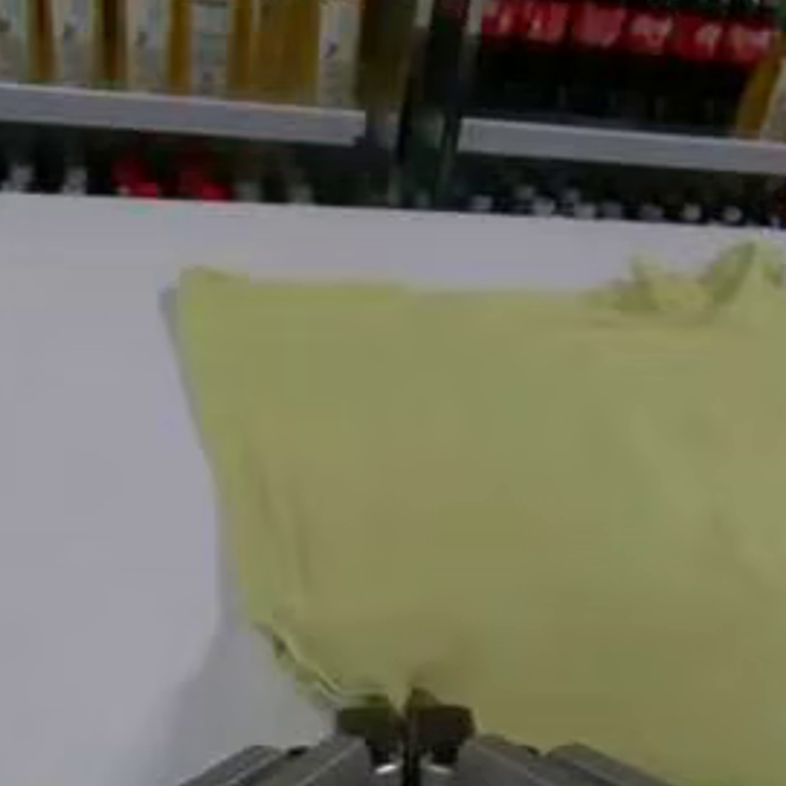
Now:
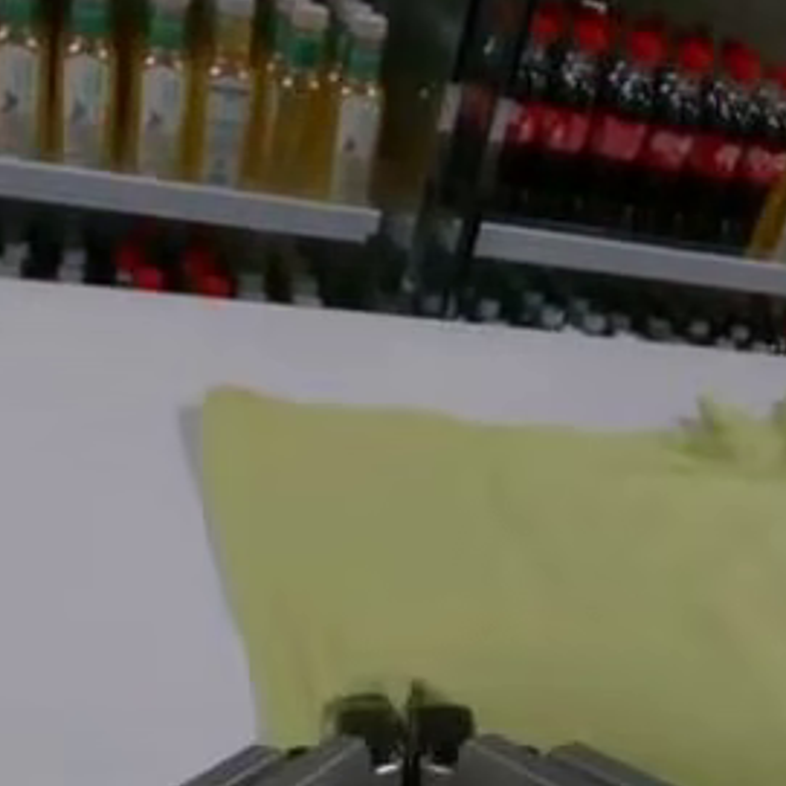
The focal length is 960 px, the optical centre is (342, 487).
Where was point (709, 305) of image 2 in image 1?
[700, 189]
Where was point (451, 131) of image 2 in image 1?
[427, 27]
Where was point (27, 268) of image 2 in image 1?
[32, 187]
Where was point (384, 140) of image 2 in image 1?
[365, 42]
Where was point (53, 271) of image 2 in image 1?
[57, 188]
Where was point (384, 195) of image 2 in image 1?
[368, 97]
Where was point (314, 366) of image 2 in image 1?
[285, 257]
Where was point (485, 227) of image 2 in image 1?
[468, 122]
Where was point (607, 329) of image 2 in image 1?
[597, 216]
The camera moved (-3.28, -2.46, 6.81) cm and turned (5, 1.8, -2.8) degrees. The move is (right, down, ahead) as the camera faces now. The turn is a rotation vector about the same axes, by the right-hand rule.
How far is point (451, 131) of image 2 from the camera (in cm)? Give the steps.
Same point in image 1: (427, 27)
Lens distortion: small
Without the rotation = (427, 27) rotated by (-5, -1.8, 2.8) degrees = (414, 131)
Parallax in x = 414 - 451 = -37 px
Pixels from centre = 414 - 342 = 72 px
Depth = (focal length · move right - pixels from centre · move ahead) / parallax = (960 · (-3.28) - 72 · 6.81) / (-37) = (-3148.8 - 490.32) / (-37) = -3639.12 / (-37) = 98.4 cm
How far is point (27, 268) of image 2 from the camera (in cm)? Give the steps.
Same point in image 1: (32, 187)
Lens distortion: small
Without the rotation = (32, 187) rotated by (-5, -1.8, 2.8) degrees = (19, 259)
Parallax in y = 259 - 268 = -9 px, too small to triangulate
Depth by eye ≈ 113.0 cm
